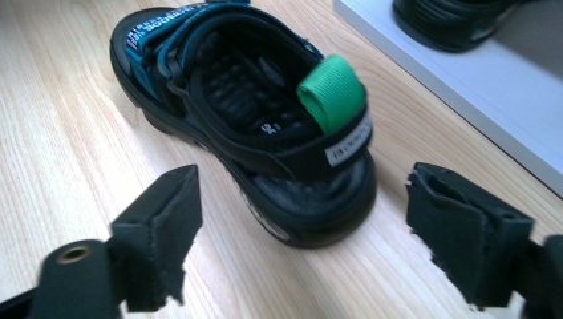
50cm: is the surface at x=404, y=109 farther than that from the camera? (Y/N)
N
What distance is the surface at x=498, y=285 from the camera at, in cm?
Looks like 6.4cm.
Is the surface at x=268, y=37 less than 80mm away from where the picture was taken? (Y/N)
N
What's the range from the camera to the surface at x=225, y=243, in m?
About 0.162m.
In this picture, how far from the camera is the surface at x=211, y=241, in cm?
16.2cm or so.
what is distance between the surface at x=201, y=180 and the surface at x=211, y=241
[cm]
3.8cm or so.
